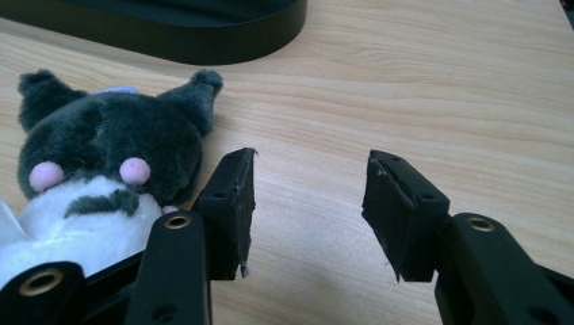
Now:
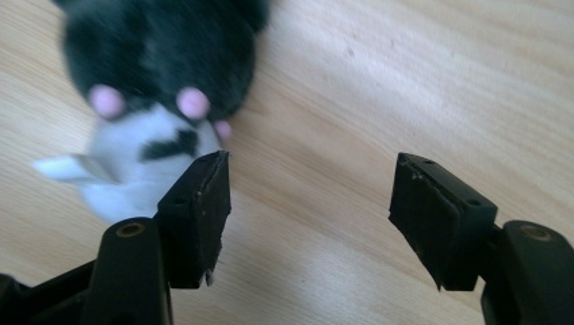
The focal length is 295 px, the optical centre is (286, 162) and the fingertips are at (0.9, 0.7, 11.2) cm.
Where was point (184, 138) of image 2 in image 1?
[121, 197]
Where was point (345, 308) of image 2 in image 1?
out of view
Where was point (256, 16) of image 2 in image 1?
[202, 121]
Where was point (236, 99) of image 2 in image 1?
[185, 181]
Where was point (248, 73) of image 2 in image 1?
[196, 159]
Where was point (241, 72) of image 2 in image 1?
[186, 154]
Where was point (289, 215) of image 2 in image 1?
out of view
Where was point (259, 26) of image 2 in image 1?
[204, 128]
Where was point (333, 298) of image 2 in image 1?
out of view
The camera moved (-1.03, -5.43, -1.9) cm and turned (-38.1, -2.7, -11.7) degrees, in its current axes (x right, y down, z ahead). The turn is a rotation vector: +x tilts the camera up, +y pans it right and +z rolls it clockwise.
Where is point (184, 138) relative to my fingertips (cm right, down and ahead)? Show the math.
Match in image 1: (121, 197)
Lens distortion: small
Without the rotation = (121, 197) rotated by (38.1, 2.7, 11.7) degrees = (126, -57)
Shift in y = -57 − 138 = -195 px
Pixels from centre = -57 − 162 = -219 px
Depth = (focal length × move down − pixels from centre × move ahead) / shift = (295 × (-5.43) − (-219) × (-1.9)) / (-195) = (-1601.85 − 416.1) / (-195) = -2017.95 / (-195) = 10.3 cm
Right of the camera = (x − centre x) × depth / focal length = (184 − 286) × 10.3 / 295 = -3.6 cm
Down from the camera = (y − centre y) × depth / focal length = (138 − 162) × 10.3 / 295 = -0.8 cm
From the fingertips = (right, down, depth) − fingertips = (-3.6, -0.8, 10.3) − (0.9, 0.7, 11.2) = (-4.5, -1.5, -0.9) cm
If I closed now, would that point be between the fingertips? maybe
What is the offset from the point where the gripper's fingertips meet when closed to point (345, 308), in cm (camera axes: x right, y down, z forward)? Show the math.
Match in image 1: out of view, so can't triangulate
Estimated depth ≈ 16.1 cm
Right of the camera = (x − centre x) × depth / focal length = (345 − 286) × 16.1 / 295 = 3.2 cm
Down from the camera = (y − centre y) × depth / focal length = (308 − 162) × 16.1 / 295 = 8.0 cm
From the fingertips = (right, down, depth) − fingertips = (3.2, 8.0, 16.1) − (0.9, 0.7, 11.2) = (2.3, 7.3, 4.9) cm
If I closed now, would that point be between the fingertips? no
